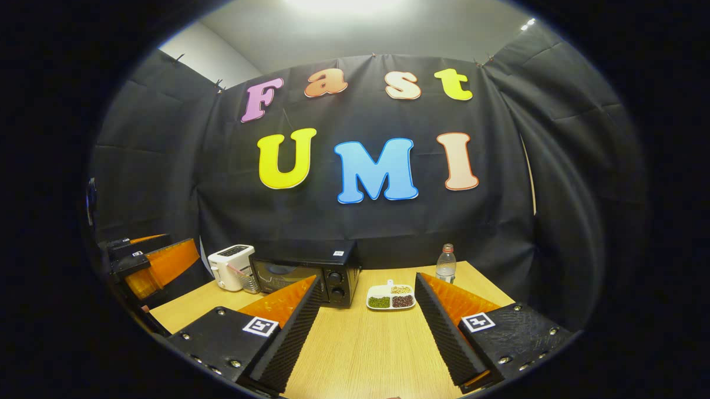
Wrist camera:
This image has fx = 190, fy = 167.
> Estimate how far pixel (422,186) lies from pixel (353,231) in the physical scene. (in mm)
Approximately 361 mm.
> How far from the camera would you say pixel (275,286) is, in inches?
Roughly 20.5 in.
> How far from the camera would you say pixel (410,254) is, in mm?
Maybe 750 mm.
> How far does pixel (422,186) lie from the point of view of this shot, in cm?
Maybe 75.1 cm.
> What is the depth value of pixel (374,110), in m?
Pixel (374,110) sits about 0.824 m away.
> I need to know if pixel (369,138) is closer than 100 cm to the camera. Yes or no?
Yes.
